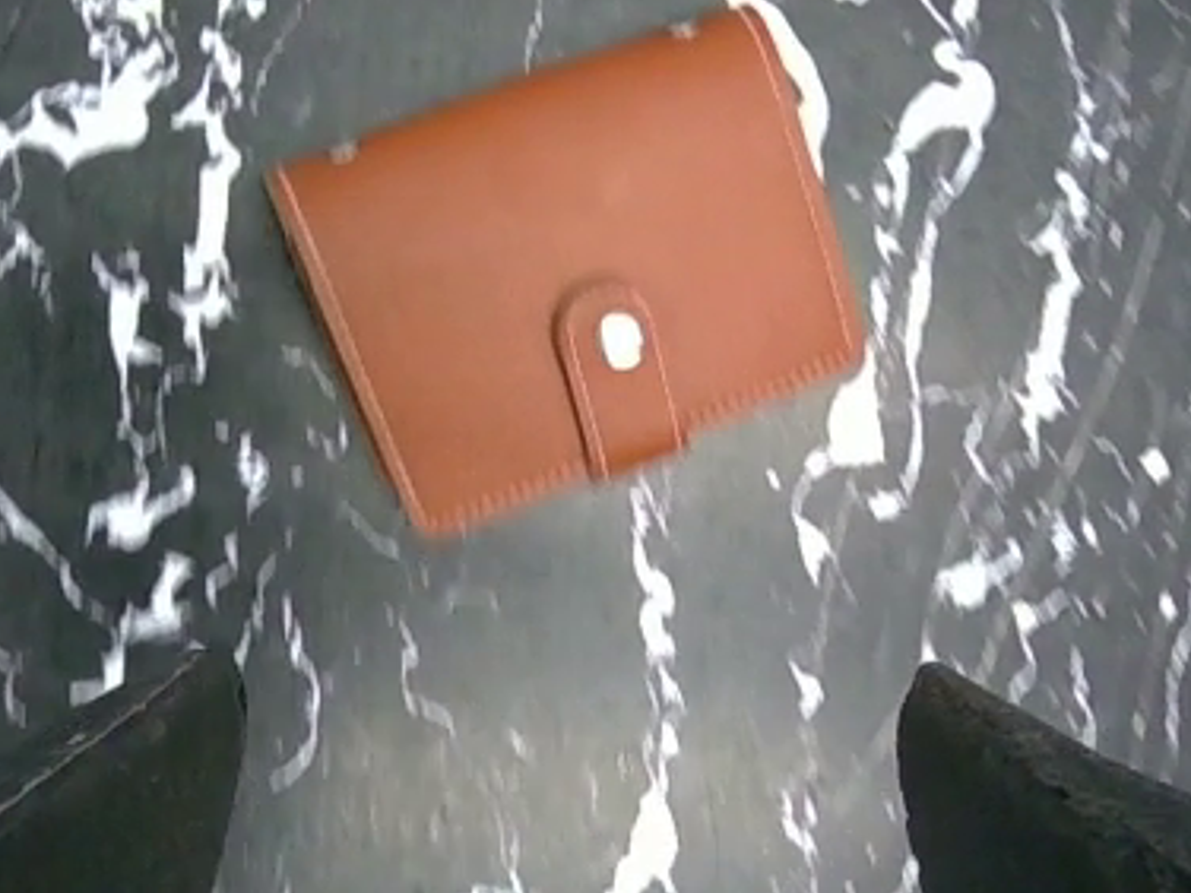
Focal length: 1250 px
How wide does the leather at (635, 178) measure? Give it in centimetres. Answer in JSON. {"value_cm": 10.5}
